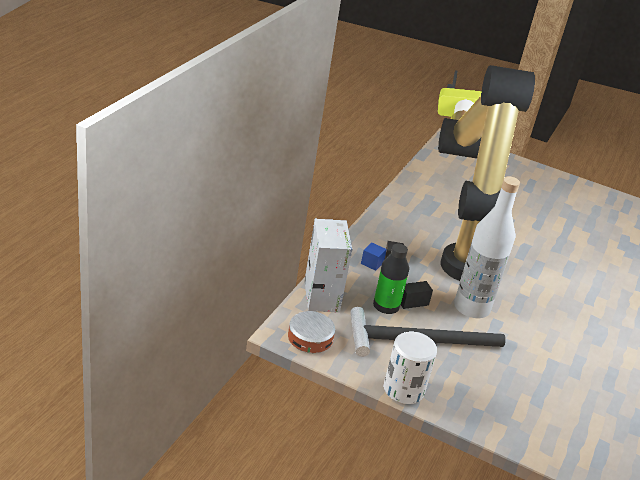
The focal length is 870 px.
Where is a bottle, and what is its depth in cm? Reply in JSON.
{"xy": [392, 281], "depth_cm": 165.8}
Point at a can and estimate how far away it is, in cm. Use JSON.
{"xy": [311, 332], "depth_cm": 157.7}
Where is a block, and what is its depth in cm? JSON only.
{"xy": [416, 295], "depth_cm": 171.4}
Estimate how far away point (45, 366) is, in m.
2.60
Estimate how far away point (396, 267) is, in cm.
164.6
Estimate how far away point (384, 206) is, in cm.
202.0
